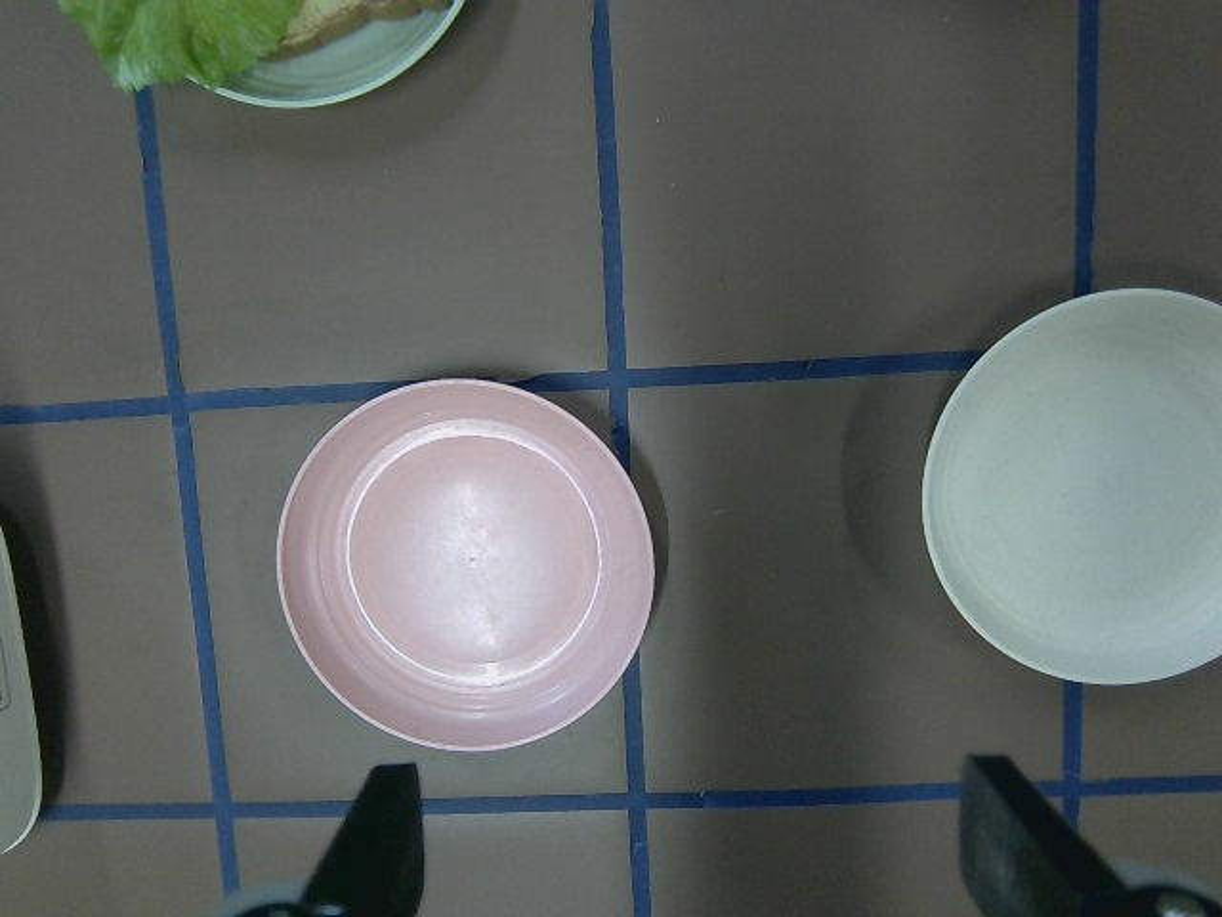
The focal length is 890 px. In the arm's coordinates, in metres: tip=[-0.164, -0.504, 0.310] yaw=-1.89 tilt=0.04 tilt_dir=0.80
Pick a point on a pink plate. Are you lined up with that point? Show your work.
Pink plate: pixel (464, 553)
Where the gripper would land: (667, 510)
Gap right in the picture ≈ -0.113 m
Gap up in the picture ≈ -0.022 m
Picture right, in the arm's axes = (cos(yaw), sin(yaw)) = (cos(-1.89), sin(-1.89)) = (-0.314, -0.949)
Picture up, in the arm's axes = (-sin(yaw), cos(yaw)) = (0.949, -0.314)
Move = gap right × picture right + gap up × picture up = -0.113 × (-0.314, -0.949) + (-0.022) × (0.949, -0.314) = (0.015, 0.114) m
New position = tip + move = (-0.164, -0.504) + (0.015, 0.114) = (-0.149, -0.390) m
Length of the move = √(0.015² + 0.114²) = 0.115 m
Lined up (within 0.02 m)? 0.115 ≥ 0.02, so no
